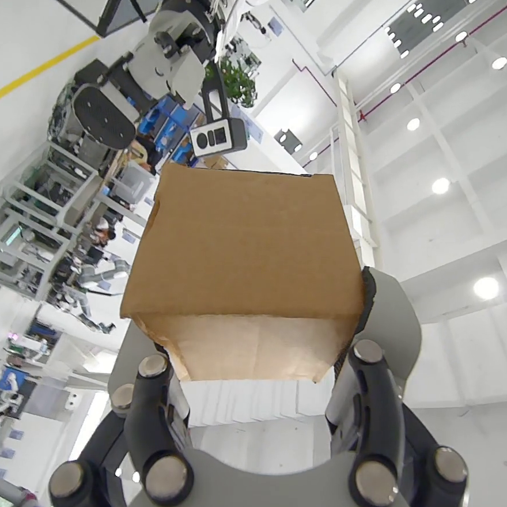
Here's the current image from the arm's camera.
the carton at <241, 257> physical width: 8 cm
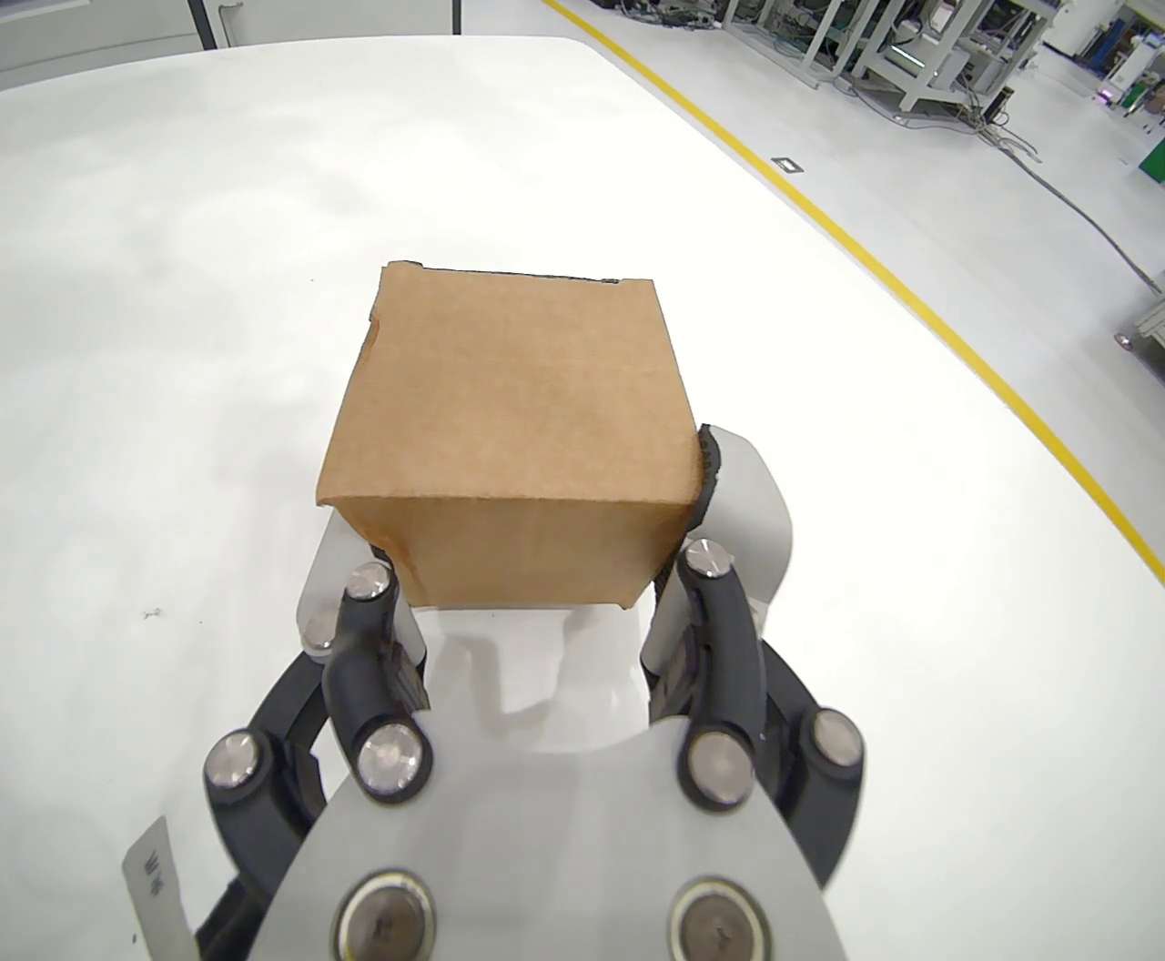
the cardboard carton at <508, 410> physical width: 8 cm
